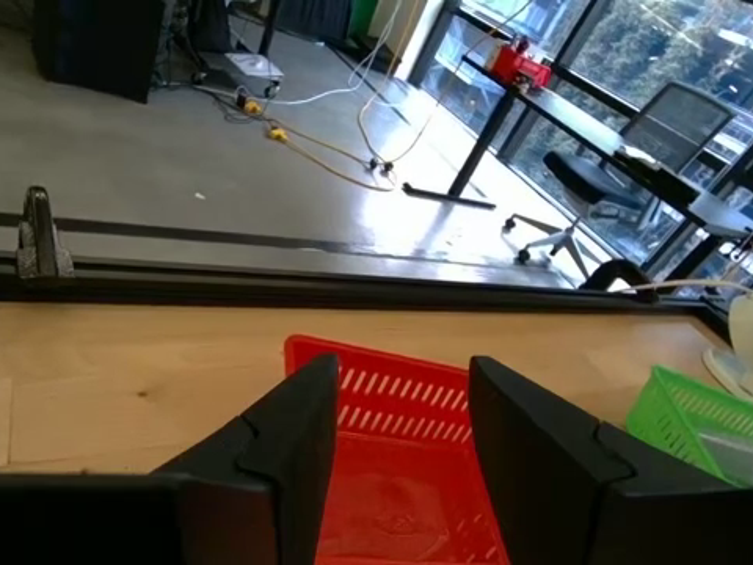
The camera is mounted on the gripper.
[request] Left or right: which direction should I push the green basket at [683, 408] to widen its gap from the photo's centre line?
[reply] right
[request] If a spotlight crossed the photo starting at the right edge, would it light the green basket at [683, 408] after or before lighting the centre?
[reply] before
